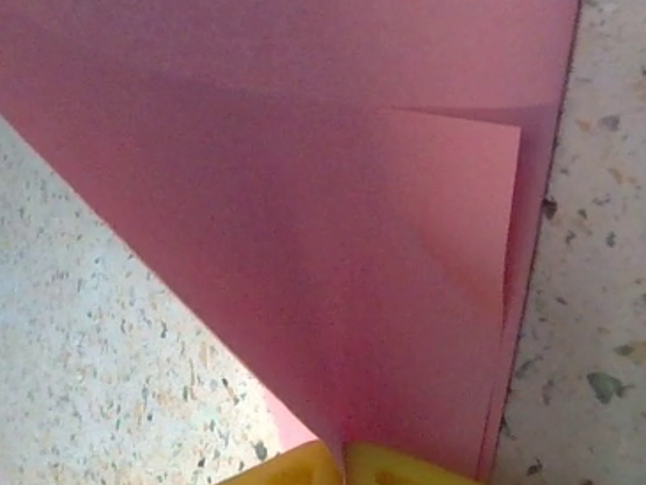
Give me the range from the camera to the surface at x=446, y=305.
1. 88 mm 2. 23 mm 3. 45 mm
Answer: 1. 88 mm
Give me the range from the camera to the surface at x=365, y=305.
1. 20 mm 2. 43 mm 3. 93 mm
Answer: 3. 93 mm
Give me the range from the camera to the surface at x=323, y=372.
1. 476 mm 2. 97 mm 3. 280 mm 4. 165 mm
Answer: 2. 97 mm
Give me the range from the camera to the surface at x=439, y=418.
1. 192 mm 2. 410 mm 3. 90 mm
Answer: 3. 90 mm
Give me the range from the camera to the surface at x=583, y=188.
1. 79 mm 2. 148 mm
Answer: 1. 79 mm
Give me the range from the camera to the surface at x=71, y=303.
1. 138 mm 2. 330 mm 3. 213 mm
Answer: 3. 213 mm
